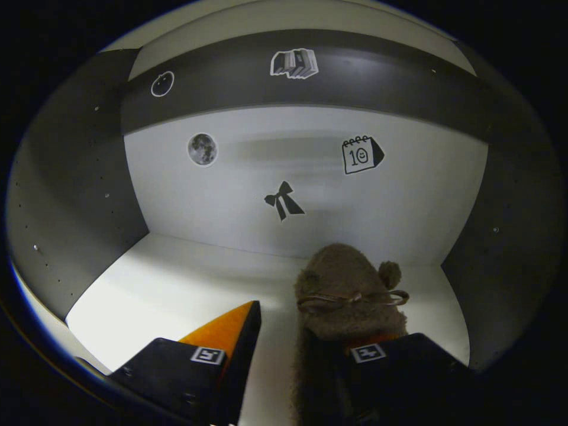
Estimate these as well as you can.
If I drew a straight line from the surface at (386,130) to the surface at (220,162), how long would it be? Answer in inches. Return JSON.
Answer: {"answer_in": 7.1}
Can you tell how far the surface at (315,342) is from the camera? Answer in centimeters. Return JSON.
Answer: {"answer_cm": 7.8}
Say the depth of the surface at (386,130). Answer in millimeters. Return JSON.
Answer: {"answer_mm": 147}
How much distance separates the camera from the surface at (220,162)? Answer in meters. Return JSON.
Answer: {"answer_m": 0.199}
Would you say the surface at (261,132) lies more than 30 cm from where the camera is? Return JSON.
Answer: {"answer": false}
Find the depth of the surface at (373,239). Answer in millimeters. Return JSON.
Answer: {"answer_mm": 208}
